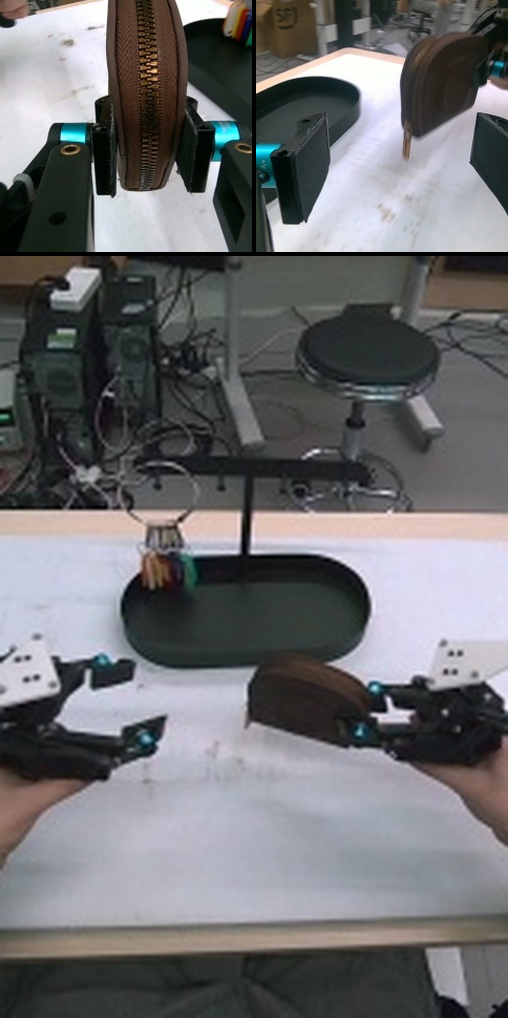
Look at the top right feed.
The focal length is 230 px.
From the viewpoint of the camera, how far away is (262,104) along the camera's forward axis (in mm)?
370

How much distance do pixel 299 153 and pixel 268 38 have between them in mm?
2893

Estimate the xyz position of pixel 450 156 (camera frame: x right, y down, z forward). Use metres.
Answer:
(0.090, 0.041, 0.300)

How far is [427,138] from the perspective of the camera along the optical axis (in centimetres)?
33.1

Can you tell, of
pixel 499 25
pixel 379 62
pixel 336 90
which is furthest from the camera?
pixel 379 62

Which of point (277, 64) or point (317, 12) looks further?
point (277, 64)

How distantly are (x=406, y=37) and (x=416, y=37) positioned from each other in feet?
0.49

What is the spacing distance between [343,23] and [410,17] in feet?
9.93

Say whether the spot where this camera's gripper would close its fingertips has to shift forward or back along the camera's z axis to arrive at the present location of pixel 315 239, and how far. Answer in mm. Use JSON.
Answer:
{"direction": "forward", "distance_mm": 87}

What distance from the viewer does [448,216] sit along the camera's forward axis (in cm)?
22.5

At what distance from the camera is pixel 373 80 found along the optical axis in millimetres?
496

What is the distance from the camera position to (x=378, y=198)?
0.24 meters

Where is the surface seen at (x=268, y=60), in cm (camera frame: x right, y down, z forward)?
(-120.9, -69.7, 240.0)

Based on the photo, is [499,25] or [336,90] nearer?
[499,25]

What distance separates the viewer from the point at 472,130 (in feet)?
1.16

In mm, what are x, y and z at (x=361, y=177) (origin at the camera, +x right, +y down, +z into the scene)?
(-24, 60, 262)

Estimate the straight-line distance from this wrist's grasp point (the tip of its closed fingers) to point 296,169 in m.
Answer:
0.06

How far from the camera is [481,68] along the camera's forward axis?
0.758ft

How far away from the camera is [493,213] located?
231mm

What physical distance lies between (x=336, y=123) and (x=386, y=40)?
312.6 centimetres

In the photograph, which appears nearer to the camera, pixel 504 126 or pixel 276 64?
pixel 504 126

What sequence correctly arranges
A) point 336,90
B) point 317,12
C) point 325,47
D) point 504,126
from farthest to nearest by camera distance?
point 325,47, point 317,12, point 336,90, point 504,126

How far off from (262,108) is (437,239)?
0.32 meters

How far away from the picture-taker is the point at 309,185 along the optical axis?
0.08 m

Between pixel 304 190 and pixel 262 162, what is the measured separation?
0.02 meters

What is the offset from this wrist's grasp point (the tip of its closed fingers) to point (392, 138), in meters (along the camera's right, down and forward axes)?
(0.006, 0.011, 0.212)

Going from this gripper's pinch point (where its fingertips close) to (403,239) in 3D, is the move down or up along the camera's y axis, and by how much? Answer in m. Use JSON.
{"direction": "down", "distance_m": 0.095}
